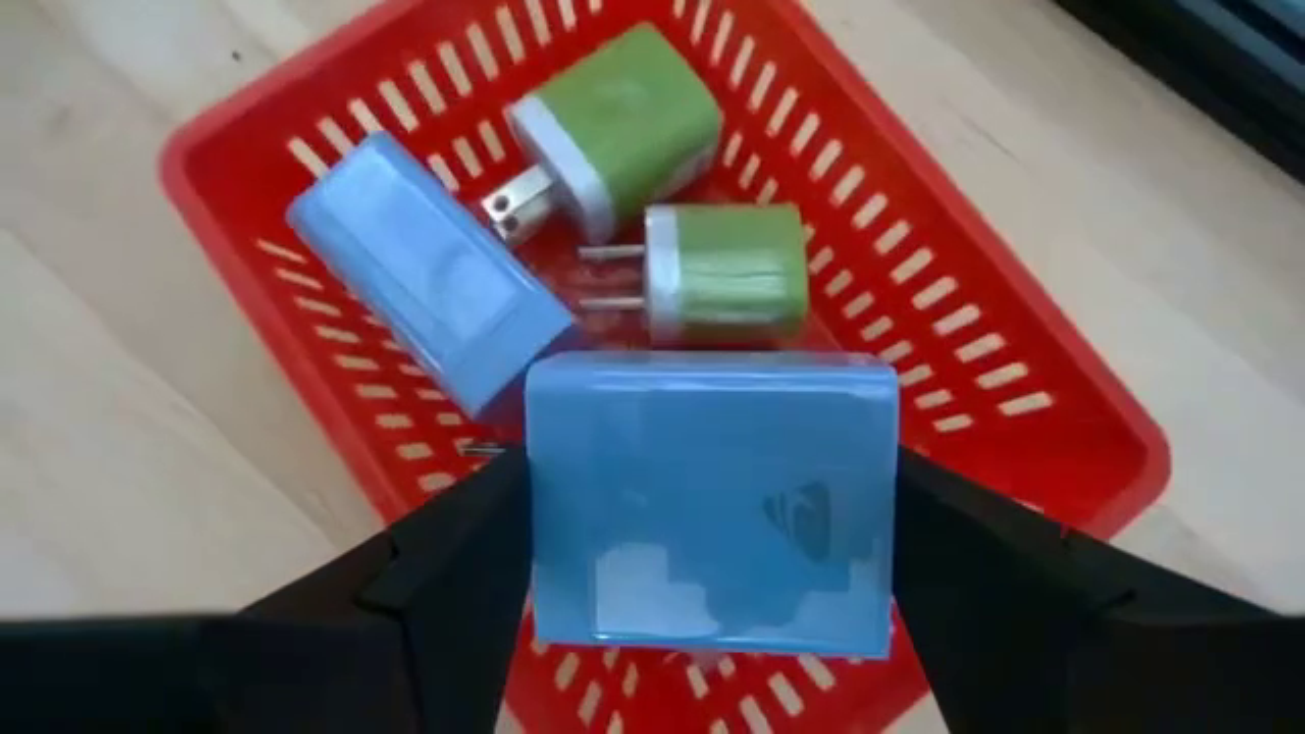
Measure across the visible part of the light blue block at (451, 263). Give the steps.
Real span ≈ 2.5 cm
Endpoints: (390, 325), (485, 230)
Apparent span = √((485 - 390)² + (325 - 230)²) = 134 px
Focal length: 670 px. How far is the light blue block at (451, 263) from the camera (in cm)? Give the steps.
Depth = focal length × real span / apparent span = 670 × 2.5 / 134 = 12.5 cm
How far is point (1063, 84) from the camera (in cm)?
18.6
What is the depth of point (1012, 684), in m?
0.071
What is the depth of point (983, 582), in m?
0.075
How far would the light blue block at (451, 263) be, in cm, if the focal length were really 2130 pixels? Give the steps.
Depth = focal length × real span / apparent span = 2130 × 2.5 / 134 = 39.7 cm
